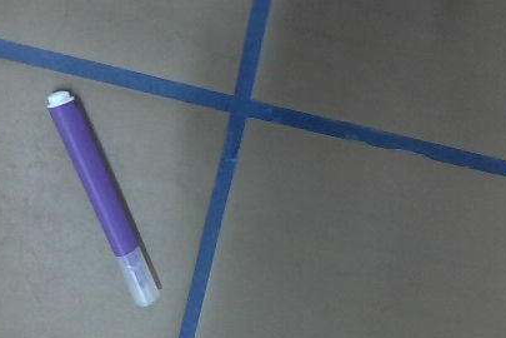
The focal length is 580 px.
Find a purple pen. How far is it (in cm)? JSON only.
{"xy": [68, 115], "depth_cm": 31.4}
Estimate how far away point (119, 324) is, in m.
0.367
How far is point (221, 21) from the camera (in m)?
0.317
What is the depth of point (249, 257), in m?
0.363
